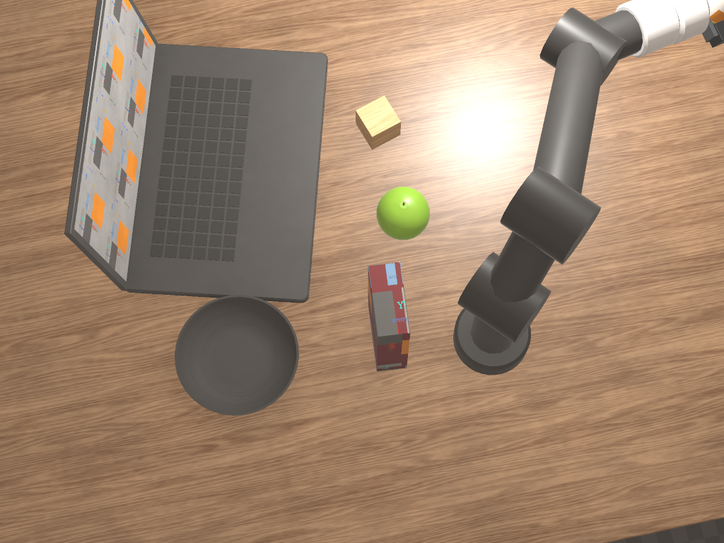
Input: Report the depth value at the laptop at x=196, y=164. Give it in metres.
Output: 1.82 m from the camera.
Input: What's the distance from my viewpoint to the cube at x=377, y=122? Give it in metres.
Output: The cube at x=377, y=122 sits about 1.80 m away.
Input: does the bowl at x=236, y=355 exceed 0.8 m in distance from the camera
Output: yes
